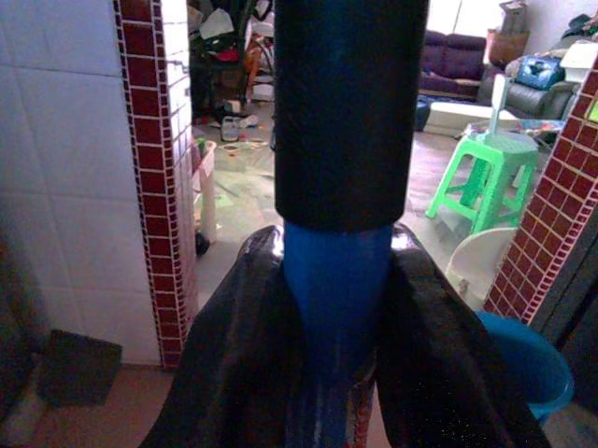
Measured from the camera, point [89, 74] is 25 inches away.
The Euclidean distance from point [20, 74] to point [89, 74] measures 5 inches.
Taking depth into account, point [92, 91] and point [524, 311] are 43 inches apart.
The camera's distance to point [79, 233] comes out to 31 inches.
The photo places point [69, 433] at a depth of 33 inches.
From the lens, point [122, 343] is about 37 inches away.
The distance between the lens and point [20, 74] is 26 inches.
